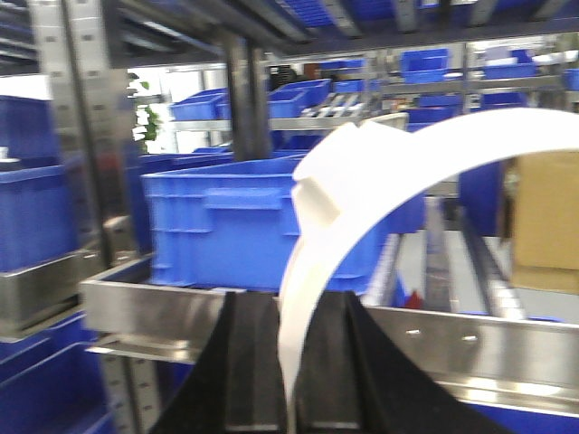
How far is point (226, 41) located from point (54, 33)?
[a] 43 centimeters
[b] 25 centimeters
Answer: a
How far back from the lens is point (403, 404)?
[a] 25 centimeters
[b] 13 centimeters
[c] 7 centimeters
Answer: c
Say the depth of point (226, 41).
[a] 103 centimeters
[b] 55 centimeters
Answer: a
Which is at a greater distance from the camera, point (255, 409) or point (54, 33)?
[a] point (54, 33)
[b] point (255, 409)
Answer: a
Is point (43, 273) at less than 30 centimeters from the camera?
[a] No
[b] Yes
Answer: a
